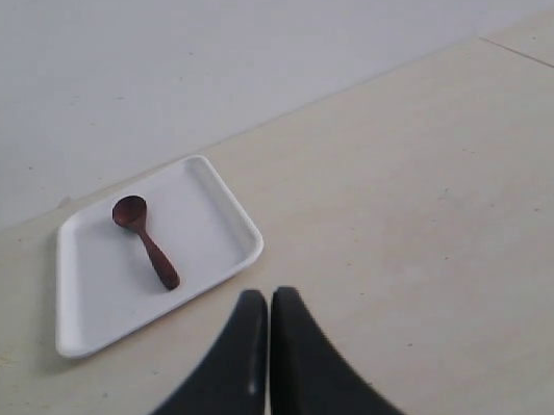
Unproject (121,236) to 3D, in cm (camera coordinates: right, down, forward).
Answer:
(-17.2, 3.2, 56.8)

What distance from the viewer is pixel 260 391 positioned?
8.3 cm

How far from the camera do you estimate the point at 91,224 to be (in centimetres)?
61.5

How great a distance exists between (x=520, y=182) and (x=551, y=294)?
0.12 metres

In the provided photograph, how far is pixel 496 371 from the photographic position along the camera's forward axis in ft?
1.00

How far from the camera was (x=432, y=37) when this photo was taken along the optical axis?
0.68m

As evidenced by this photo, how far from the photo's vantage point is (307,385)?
3.15 inches

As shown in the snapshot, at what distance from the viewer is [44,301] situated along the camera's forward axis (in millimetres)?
515

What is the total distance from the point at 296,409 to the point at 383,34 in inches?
25.71

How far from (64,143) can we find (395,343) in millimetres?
492

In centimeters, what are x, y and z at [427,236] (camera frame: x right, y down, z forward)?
(11.9, 2.3, 41.0)

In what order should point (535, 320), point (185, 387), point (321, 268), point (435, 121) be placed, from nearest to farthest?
point (185, 387), point (535, 320), point (321, 268), point (435, 121)

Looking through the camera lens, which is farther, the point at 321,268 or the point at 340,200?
the point at 340,200

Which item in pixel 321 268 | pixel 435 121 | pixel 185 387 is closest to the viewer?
pixel 185 387

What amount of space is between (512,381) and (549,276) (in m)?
0.09

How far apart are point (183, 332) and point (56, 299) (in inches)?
6.74

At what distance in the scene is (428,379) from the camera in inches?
12.37

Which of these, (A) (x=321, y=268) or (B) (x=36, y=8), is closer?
(A) (x=321, y=268)

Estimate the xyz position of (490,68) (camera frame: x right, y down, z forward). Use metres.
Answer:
(0.248, -0.162, 0.599)

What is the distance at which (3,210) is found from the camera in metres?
0.67

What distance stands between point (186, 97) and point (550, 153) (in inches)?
16.40

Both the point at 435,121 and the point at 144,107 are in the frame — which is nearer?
the point at 435,121

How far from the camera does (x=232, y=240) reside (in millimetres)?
493
